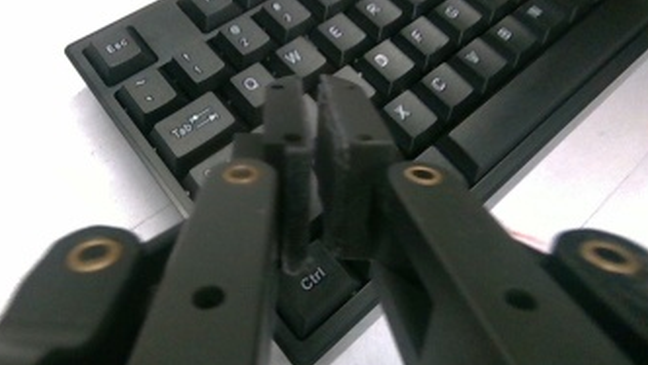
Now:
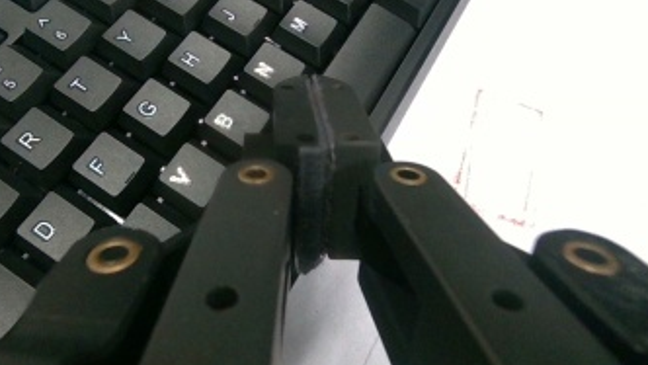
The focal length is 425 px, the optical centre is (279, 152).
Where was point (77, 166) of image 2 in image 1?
[404, 31]
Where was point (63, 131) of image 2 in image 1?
[396, 9]
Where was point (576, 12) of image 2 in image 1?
out of view
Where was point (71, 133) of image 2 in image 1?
[401, 12]
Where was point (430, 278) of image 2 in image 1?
on the gripper
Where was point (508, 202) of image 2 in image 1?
out of view
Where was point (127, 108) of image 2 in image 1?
[440, 7]
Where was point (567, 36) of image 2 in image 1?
out of view
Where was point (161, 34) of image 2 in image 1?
out of view
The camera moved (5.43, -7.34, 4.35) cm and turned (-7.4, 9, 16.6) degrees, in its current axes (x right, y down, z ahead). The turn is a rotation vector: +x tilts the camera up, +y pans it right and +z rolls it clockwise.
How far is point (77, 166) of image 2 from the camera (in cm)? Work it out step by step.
Same point in image 1: (404, 31)
Lens distortion: small
Without the rotation = (404, 31) rotated by (7.4, -9, -16.6) degrees = (291, -49)
Disparity in y = -49 - 166 = -215 px
Pixels from centre = -49 - 152 = -201 px
Depth = (focal length * move down - pixels from centre * move ahead) / disparity = (425 * (-7.34) - (-201) * 4.35) / (-215) = (-3119.5 - (-874.35)) / (-215) = -2245.15 / (-215) = 10.4 cm
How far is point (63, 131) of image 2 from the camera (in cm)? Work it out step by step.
Same point in image 1: (396, 9)
Lens distortion: small
Without the rotation = (396, 9) rotated by (7.4, -9, -16.6) degrees = (277, -70)
Disparity in x = 277 - 63 = 214 px
Pixels from centre = 277 - 279 = -2 px
Depth = (focal length * move right - pixels from centre * move ahead) / disparity = (425 * 5.43 - (-2) * 4.35) / 214 = (2307.75 - (-8.7)) / 214 = 2316.45 / 214 = 10.8 cm
